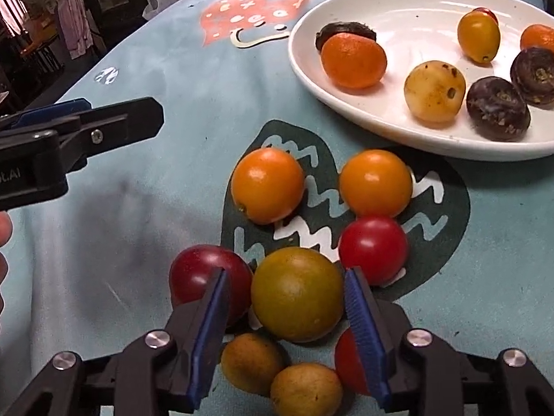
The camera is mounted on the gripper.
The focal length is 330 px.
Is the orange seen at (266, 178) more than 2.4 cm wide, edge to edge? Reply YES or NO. YES
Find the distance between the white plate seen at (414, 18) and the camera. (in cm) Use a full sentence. The camera sees the white plate seen at (414, 18) at a depth of 27.7 cm.
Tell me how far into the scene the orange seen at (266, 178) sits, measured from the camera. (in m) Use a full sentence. In this image, the depth of the orange seen at (266, 178) is roughly 0.159 m.
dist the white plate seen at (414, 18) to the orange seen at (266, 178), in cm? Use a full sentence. The direct distance between the white plate seen at (414, 18) and the orange seen at (266, 178) works out to 24.4 cm.
